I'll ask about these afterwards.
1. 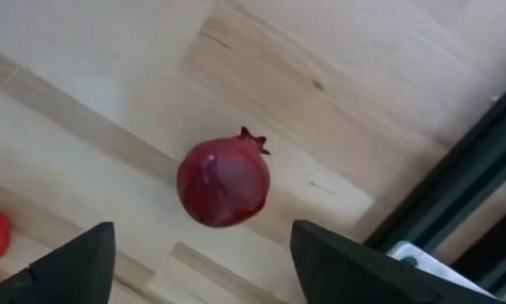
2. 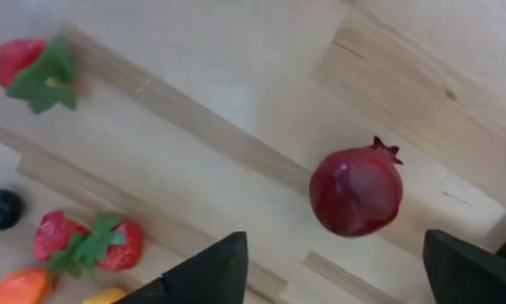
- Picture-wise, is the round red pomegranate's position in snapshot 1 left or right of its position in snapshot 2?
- left
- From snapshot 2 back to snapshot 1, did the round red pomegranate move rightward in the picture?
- no
